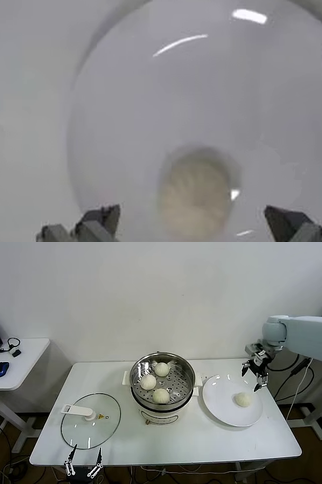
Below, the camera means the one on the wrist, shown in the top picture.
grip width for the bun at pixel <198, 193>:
74 millimeters
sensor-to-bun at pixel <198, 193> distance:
382 millimeters
